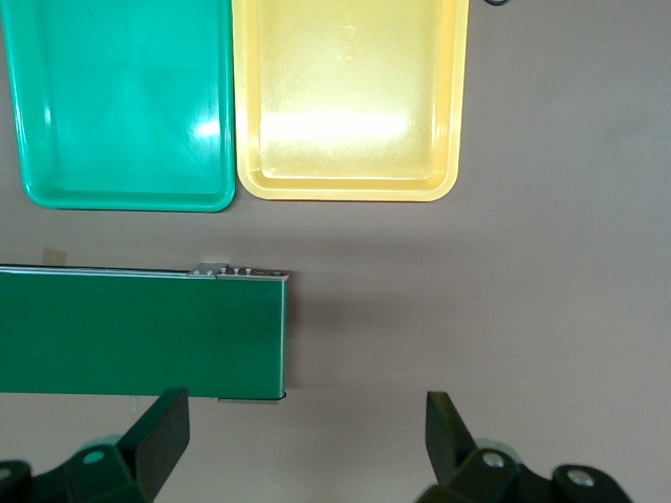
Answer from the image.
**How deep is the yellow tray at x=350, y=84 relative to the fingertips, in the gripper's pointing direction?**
35.7 centimeters

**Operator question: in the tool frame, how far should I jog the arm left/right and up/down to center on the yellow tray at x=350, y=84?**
right: 2.9 centimeters / up: 22.6 centimeters

